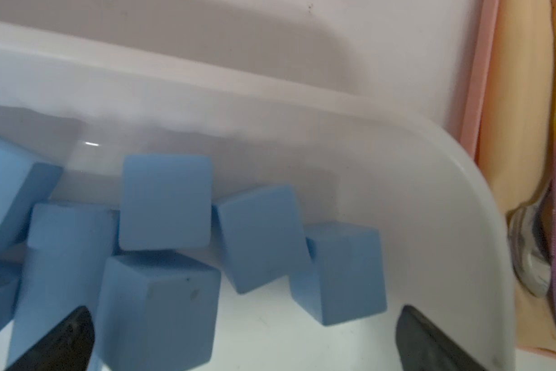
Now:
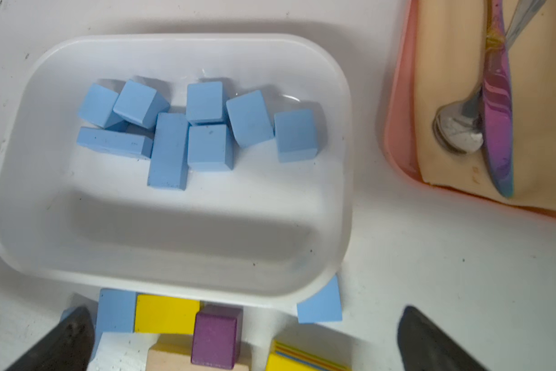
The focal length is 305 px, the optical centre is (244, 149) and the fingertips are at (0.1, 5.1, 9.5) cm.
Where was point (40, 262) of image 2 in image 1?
out of view
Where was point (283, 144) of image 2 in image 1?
[332, 305]
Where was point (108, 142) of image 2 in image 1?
out of view
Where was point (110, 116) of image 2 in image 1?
out of view
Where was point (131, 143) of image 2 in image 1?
out of view
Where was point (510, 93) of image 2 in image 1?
out of view
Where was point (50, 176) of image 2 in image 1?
out of view
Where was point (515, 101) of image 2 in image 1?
out of view
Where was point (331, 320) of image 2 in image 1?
out of view
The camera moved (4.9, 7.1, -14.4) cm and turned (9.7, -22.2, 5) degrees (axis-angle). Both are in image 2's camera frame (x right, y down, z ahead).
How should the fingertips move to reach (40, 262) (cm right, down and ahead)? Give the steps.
Match in image 1: out of view, so can't triangulate
Estimated depth ≈ 20.4 cm
Right of the camera ≈ -13.7 cm
Down from the camera ≈ 7.1 cm
From the fingertips = (right, down, depth) − fingertips = (-13.7, 7.1, 20.4) − (0.1, 5.1, 9.5) = (-13.8, 2.0, 10.9) cm
Is that point where the fingertips would close? no
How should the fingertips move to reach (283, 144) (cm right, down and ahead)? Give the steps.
Match in image 1: (332, 305)
Lens distortion: small
Corrected for the turn = (332, 305) rotated by (-9.7, 22.2, -5) degrees = (533, 412)
Disparity in y = 412 − 144 = 268 px
Pixels from centre = 412 − 149 = 263 px
Depth = (focal length × move down − pixels from centre × move ahead) / disparity = (305 × 7.1 − 263 × (-14.4)) / 268 = (2165.5 − (-3787.2)) / 268 = 5952.7 / 268 = 22.2 cm
Right of the camera = (x − centre x) × depth / focal length = (283 − 244) × 22.2 / 305 = 2.8 cm
Down from the camera = (y − centre y) × depth / focal length = (144 − 149) × 22.2 / 305 = -0.4 cm
From the fingertips = (right, down, depth) − fingertips = (2.8, -0.4, 22.2) − (0.1, 5.1, 9.5) = (2.7, -5.5, 12.7) cm
Is that point where the fingertips would close? no
